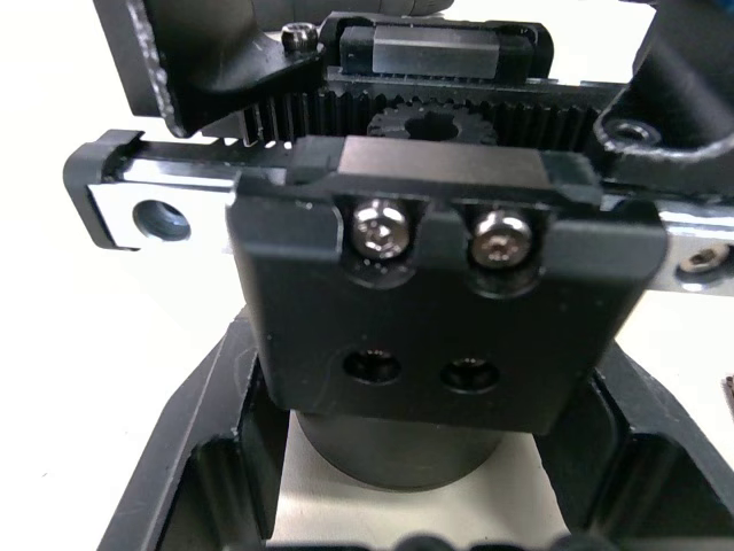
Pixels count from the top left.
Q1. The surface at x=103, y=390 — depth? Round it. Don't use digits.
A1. ten centimetres

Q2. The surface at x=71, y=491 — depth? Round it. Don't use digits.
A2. eight centimetres

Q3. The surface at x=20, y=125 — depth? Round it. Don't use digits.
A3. twenty centimetres

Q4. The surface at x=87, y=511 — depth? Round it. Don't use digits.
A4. eight centimetres

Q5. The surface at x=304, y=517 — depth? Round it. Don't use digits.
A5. nine centimetres

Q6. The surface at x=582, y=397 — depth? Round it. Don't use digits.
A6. seven centimetres

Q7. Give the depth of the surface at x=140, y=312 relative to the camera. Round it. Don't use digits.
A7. eleven centimetres

